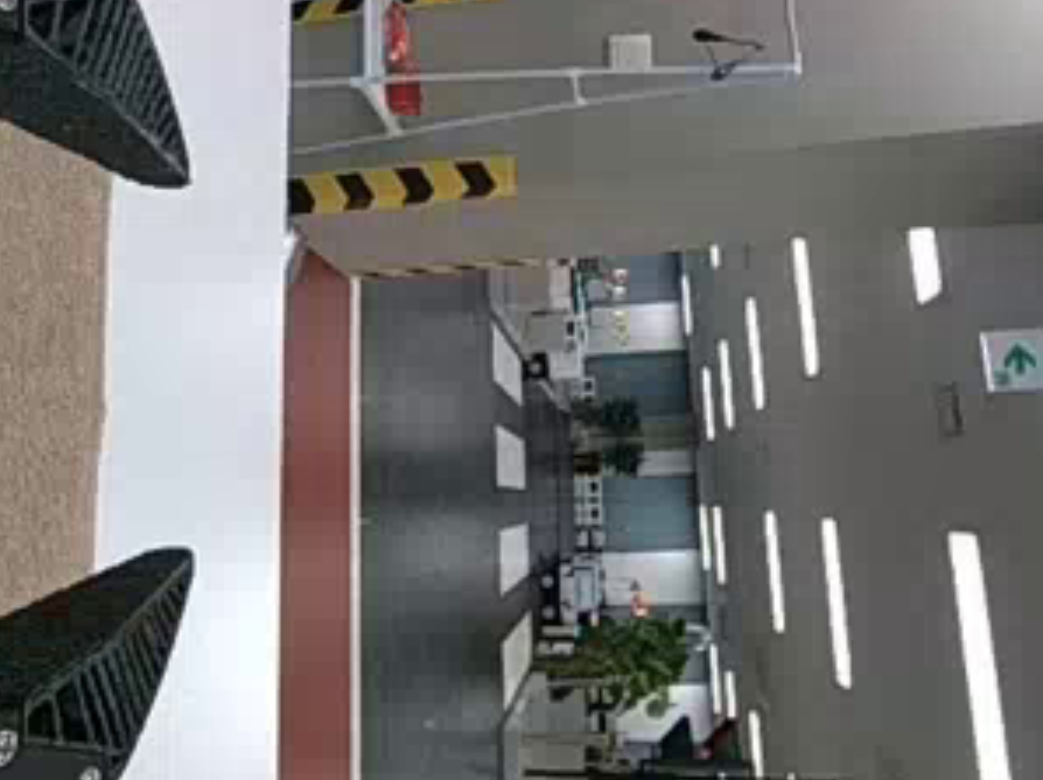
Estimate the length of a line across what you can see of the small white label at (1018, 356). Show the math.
Physical size ≈ 22.0 cm
Edges: (1017, 329), (1021, 388)
Apparent size = sqrt((1021 - 1017)^2 + (388 - 329)^2) = 59 px
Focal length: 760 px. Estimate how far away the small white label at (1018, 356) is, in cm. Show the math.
Distance from the camera = focal length * physical size / apparent size = 760 * 22.0 / 59 = 283.4 cm
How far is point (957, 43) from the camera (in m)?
2.067
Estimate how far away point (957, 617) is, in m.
3.876
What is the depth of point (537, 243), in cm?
278.4
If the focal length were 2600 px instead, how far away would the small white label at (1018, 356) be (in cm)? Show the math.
Distance from the camera = focal length * physical size / apparent size = 2600 * 22.0 / 59 = 969.5 cm
